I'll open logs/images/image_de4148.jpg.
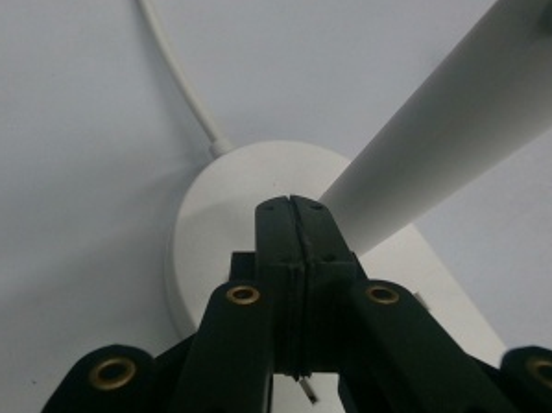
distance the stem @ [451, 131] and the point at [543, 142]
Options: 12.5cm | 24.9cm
24.9cm
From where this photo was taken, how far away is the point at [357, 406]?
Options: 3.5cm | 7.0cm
7.0cm
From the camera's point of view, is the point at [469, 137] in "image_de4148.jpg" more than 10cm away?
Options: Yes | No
No
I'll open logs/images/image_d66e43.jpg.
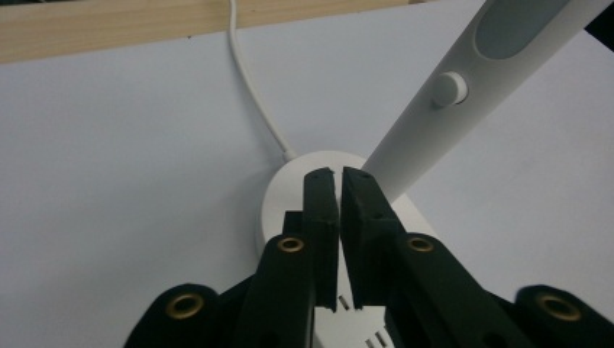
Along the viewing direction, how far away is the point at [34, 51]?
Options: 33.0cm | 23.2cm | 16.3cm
23.2cm
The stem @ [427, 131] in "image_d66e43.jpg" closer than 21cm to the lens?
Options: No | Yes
Yes
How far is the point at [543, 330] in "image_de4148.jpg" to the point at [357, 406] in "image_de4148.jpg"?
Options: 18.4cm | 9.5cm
18.4cm
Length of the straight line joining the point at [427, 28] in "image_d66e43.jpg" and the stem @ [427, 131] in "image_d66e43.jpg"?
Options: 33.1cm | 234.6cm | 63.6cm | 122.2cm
33.1cm
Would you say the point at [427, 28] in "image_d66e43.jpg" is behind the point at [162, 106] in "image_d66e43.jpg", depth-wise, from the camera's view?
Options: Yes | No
Yes
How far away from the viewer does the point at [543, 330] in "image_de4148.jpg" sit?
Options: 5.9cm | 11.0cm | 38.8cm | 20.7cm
20.7cm
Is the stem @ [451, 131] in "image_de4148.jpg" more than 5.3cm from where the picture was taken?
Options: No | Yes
Yes
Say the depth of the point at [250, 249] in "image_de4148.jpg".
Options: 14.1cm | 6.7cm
14.1cm
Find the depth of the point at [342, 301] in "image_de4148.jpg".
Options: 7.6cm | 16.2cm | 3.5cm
7.6cm
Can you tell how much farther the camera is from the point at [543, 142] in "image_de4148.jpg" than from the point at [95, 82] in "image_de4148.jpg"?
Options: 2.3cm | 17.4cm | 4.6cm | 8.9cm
8.9cm
